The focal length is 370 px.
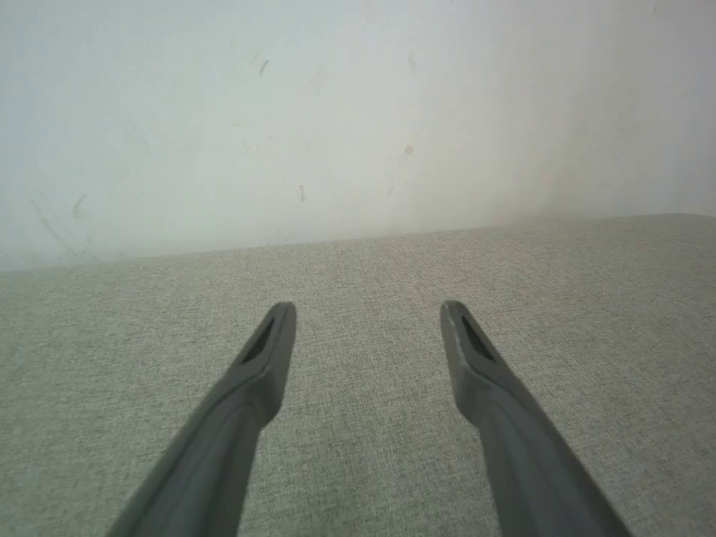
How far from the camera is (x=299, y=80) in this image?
0.353m

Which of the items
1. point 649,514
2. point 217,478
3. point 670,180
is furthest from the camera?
point 670,180

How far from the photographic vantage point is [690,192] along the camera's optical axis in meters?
0.550

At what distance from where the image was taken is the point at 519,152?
0.447 meters

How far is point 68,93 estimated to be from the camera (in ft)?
1.064

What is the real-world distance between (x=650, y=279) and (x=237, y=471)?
304mm

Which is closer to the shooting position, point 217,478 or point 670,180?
point 217,478

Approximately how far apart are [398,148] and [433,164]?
51mm

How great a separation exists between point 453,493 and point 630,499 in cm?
7.0

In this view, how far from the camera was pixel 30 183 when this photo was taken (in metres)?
0.364

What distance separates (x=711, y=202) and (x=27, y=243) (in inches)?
38.71

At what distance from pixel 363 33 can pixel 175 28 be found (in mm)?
163

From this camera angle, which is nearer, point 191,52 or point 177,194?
point 191,52

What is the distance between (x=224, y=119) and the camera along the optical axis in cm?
36.2

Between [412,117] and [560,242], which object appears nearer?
[560,242]

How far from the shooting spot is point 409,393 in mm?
177

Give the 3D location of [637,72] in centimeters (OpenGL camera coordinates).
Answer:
(34.2, 24.0, -41.1)

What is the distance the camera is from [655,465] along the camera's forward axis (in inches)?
5.67

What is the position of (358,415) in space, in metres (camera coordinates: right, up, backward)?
(0.000, -0.066, -0.168)

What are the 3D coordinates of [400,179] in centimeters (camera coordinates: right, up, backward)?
(5.0, 10.7, -43.7)

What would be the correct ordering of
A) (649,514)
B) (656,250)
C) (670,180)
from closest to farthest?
(649,514)
(656,250)
(670,180)

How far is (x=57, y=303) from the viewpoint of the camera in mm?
248

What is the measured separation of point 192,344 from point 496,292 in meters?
0.189
